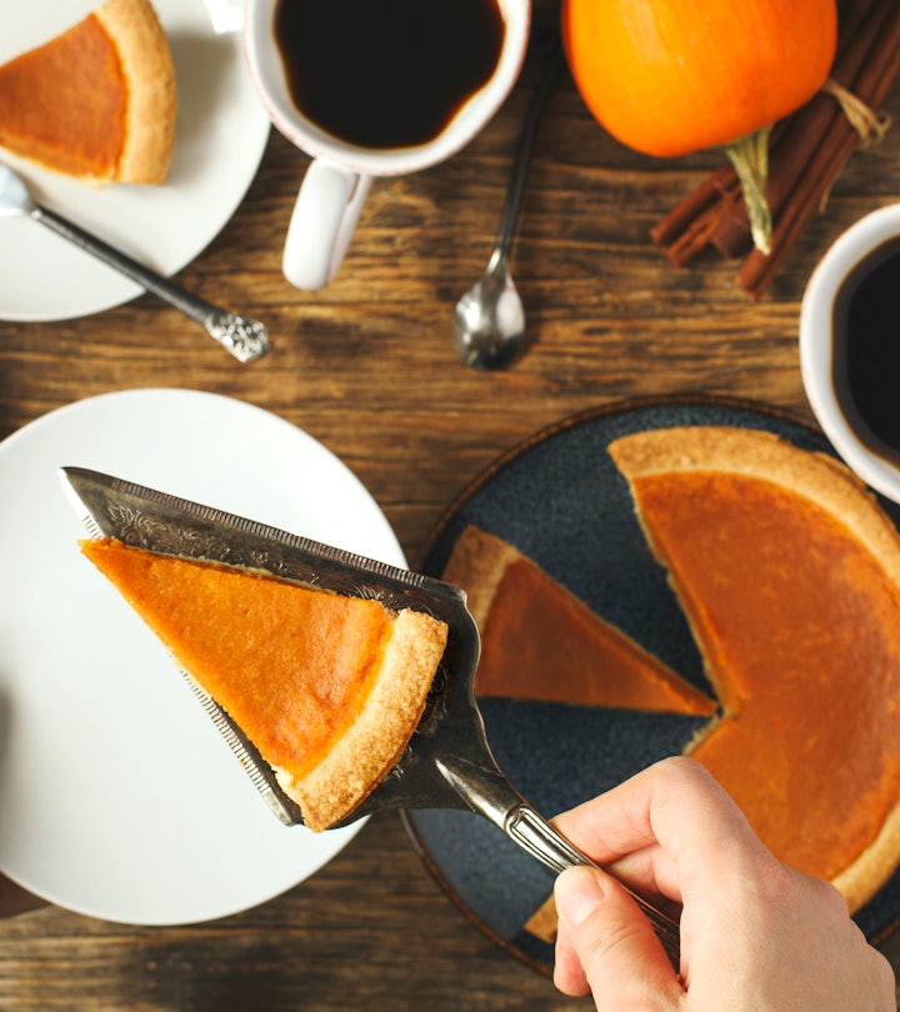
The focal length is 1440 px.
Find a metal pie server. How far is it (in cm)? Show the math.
Location: (451, 697)
Opposite edges: (66, 467), (676, 937)
Size in the image = sqrt((676 - 66)^2 + (937 - 467)^2) = 770 px
Real size ≈ 23.6 cm
Depth = focal length * real size / size in the image = 1440 * 23.6 / 770 = 44.1 cm
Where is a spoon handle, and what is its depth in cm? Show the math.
Location: (168, 290)
Opposite edges: (33, 208), (265, 350)
Size in the image = sqrt((265 - 33)^2 + (350 - 208)^2) = 272 px
Real size ≈ 9.9 cm
Depth = focal length * real size / size in the image = 1440 * 9.9 / 272 = 52.4 cm
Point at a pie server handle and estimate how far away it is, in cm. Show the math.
Location: (538, 833)
Opposite edges: (438, 759), (680, 951)
Size in the image = sqrt((680 - 438)^2 + (951 - 759)^2) = 309 px
Real size ≈ 9.3 cm
Depth = focal length * real size / size in the image = 1440 * 9.3 / 309 = 43.3 cm
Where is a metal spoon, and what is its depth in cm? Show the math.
Location: (496, 289)
Opposite edges: (479, 366), (559, 51)
Size in the image = sqrt((559 - 479)^2 + (366 - 51)^2) = 325 px
Real size ≈ 12.0 cm
Depth = focal length * real size / size in the image = 1440 * 12.0 / 325 = 53.2 cm
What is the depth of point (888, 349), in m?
0.494
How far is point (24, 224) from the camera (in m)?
0.519
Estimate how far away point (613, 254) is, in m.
0.544
